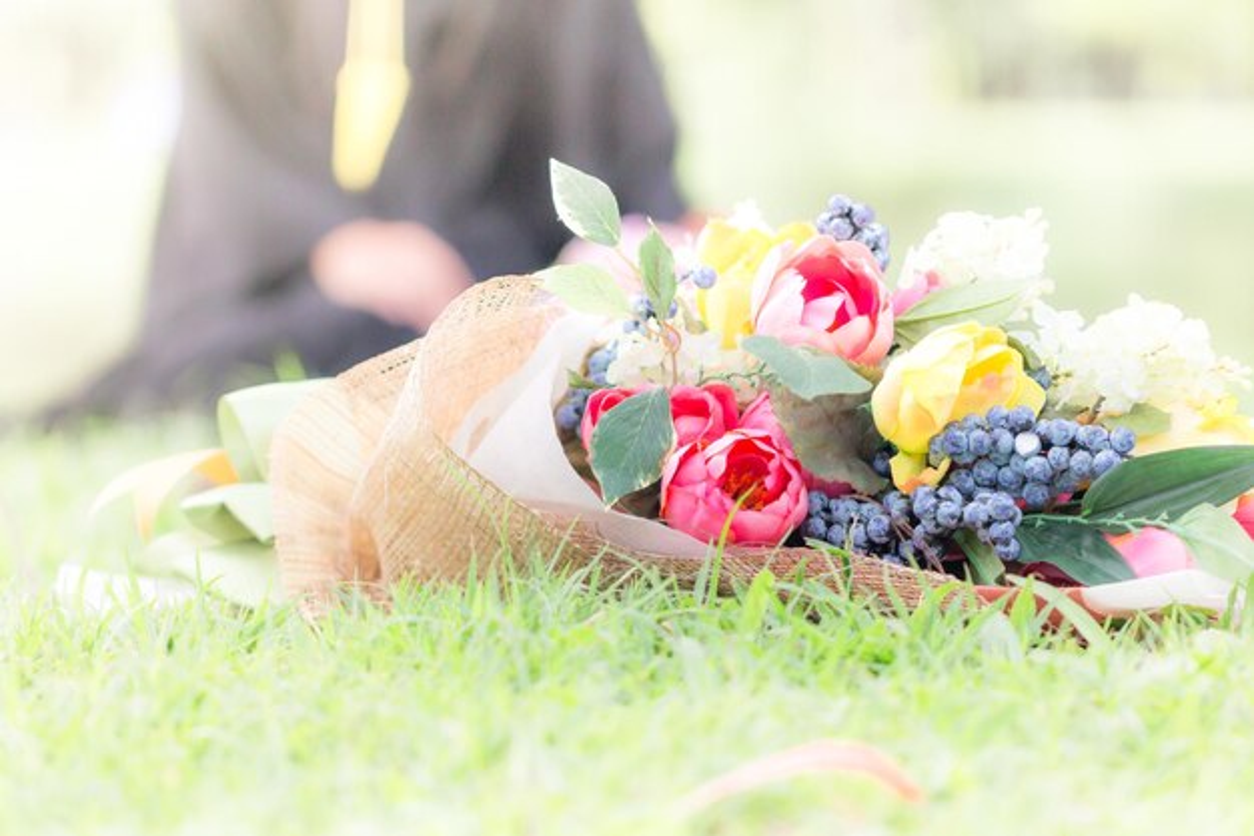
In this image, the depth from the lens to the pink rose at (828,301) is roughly 110 cm.
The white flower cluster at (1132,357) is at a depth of 110 cm.
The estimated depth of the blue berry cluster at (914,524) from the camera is 110 cm.
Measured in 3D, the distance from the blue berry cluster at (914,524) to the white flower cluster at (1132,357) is 12 cm.
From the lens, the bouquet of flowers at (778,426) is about 111 cm away.
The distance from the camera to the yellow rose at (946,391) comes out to 107 cm.
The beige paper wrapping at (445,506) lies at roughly 110 cm from the camera.
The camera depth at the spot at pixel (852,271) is 110 cm.
